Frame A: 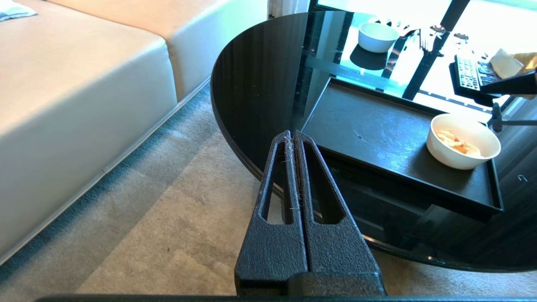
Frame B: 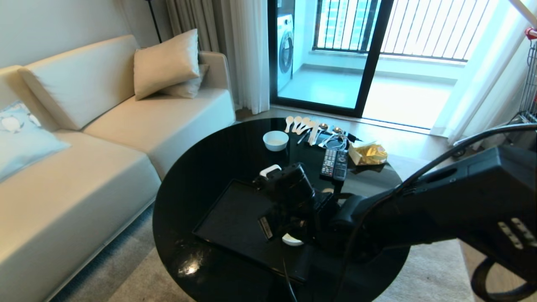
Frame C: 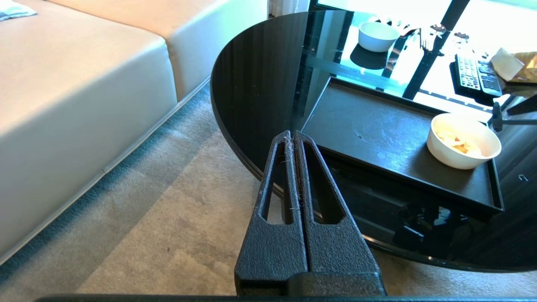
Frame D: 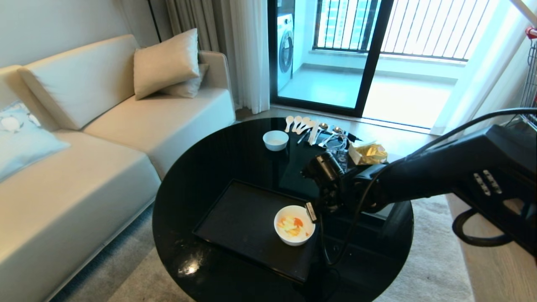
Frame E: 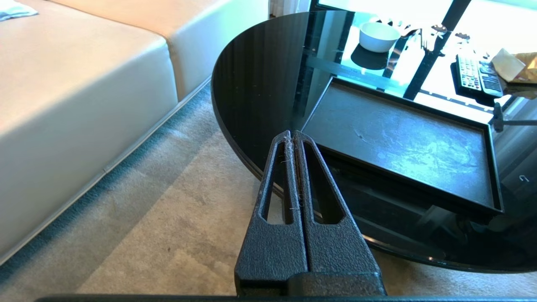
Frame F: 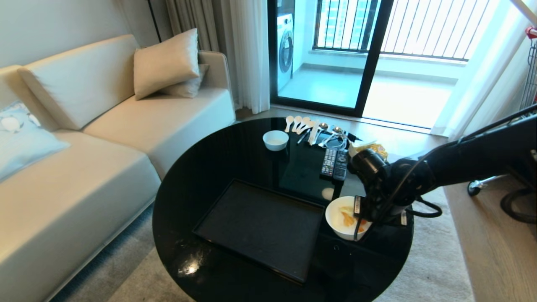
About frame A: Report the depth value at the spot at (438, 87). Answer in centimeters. 70.8 cm.
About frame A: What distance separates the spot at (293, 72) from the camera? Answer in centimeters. It's roughly 69.6 cm from the lens.
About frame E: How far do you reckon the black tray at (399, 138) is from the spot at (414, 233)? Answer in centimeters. 21.0 cm
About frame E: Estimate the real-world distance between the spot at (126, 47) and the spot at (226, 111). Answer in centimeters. Roughly 45.0 cm in a straight line.
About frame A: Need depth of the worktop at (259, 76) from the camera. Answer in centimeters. The camera is 67.0 cm from the worktop at (259, 76).
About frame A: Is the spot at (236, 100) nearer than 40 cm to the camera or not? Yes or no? no
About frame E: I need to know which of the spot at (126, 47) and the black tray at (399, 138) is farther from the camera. Looks like the spot at (126, 47).
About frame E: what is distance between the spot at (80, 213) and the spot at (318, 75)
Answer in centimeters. It comes to 85.0 cm.
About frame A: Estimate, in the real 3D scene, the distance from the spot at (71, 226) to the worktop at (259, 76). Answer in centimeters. Straight line: 74.5 cm.
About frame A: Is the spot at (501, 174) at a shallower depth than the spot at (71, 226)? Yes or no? yes
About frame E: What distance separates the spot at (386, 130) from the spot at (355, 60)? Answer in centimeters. About 30.1 cm, straight-line.
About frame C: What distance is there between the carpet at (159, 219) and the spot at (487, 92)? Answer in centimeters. My estimate is 99.3 cm.
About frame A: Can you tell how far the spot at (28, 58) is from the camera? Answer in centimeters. It's about 68.9 cm away.
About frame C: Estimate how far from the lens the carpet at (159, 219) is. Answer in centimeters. Somewhere near 87.9 cm.
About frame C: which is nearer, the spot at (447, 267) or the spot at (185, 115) That would be the spot at (447, 267).
